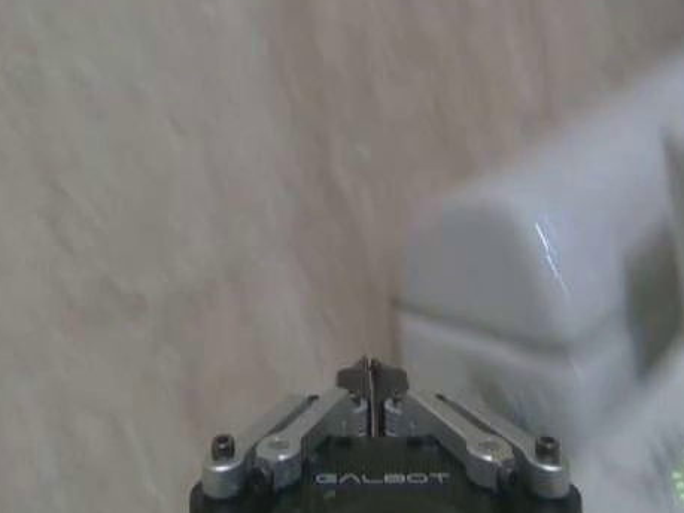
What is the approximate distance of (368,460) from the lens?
12.9 centimetres

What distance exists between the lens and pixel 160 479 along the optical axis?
37.0 centimetres

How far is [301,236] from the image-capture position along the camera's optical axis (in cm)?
43.3

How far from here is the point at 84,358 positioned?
0.35m

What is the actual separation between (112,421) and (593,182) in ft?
1.18

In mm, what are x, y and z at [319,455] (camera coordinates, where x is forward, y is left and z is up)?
(133, 6, -40)

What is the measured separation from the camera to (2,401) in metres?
0.33

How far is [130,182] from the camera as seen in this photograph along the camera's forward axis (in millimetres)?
367

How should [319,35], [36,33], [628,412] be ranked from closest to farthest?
1. [628,412]
2. [36,33]
3. [319,35]

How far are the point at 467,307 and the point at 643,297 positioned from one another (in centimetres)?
11.2

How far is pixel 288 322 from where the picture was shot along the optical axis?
1.384 ft

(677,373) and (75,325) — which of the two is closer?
(677,373)

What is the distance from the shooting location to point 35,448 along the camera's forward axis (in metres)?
0.34

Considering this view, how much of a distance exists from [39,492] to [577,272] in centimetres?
37.5

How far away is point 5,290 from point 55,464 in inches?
3.84

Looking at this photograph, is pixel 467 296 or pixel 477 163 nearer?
pixel 467 296

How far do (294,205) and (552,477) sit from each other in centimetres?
33.5

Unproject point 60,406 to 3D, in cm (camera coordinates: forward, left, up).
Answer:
(34.8, 19.9, -7.9)

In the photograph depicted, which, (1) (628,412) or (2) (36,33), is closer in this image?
(1) (628,412)

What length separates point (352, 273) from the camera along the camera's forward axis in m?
0.45

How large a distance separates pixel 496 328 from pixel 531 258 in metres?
0.05

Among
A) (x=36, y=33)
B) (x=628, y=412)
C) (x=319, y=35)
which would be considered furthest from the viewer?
(x=319, y=35)

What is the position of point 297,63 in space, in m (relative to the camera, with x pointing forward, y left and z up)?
(0.437, 0.042, 0.132)
